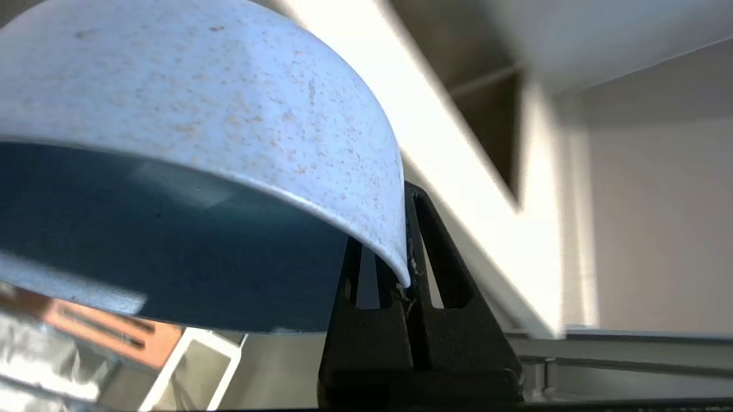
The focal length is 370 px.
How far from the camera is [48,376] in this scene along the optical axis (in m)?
0.373

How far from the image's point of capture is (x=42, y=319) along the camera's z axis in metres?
0.374

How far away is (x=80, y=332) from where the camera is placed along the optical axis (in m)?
0.395
